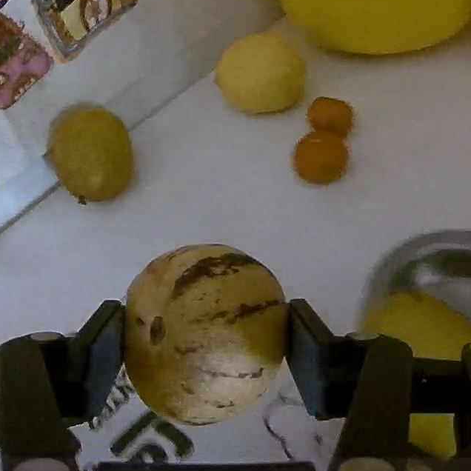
Q1. Moving the round striped fruit at <204, 312> so it sits at the yellow bowl at <402, 5>: farther from the camera, or closer to the camera?
Options: closer | farther
A1. farther

Q2. To be at the small orange fruit at <319, 155>, must the round striped fruit at <204, 312> go farther from the camera or closer to it?
Options: farther | closer
A2. farther

Q3. To get the round striped fruit at <204, 312> over to the small orange fruit at <319, 155>, would it have to go right or left in the image?
Options: left | right
A3. right

Q4. In the frame, is the small orange fruit at <319, 155> to the right or to the left of the yellow bowl at <402, 5>?
Options: right | left
A4. left

Q5. vertically in the picture, does the round striped fruit at <204, 312> go down or up to reach the yellow bowl at <402, 5>?
Options: up | down
A5. up

Q6. Is the width of the round striped fruit at <204, 312> greater than 20mm?
Options: Yes | No
A6. Yes

Q7. With the gripper camera view in mind, would the small orange fruit at <319, 155> be wider than 70mm?
Options: Yes | No
A7. No

Q8. If the robot picked up the round striped fruit at <204, 312> and carried it over to the small orange fruit at <319, 155>, would it move up or down in the image?
Options: up | down
A8. up

